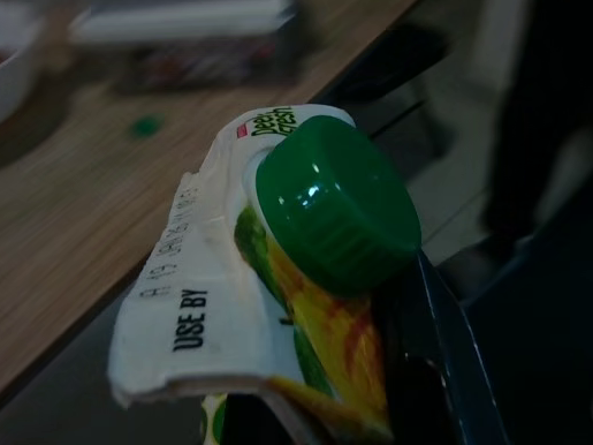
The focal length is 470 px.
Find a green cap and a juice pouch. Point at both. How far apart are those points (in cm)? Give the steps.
Green cap: pixel (333, 200), depth ≈ 6.1 cm
Juice pouch: pixel (249, 301), depth ≈ 6.0 cm
Gap across the image ≈ 1.7 cm
Depth gap = 6.1 - 6.0 = 0.1 cm
Straight-line distance = sqrt(gap across the image^2 + depth gap^2) = sqrt(1.7^2 + 0.1^2) = 1.7 cm
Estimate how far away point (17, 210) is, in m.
0.241
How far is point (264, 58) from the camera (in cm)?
30.7
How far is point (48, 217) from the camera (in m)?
0.237
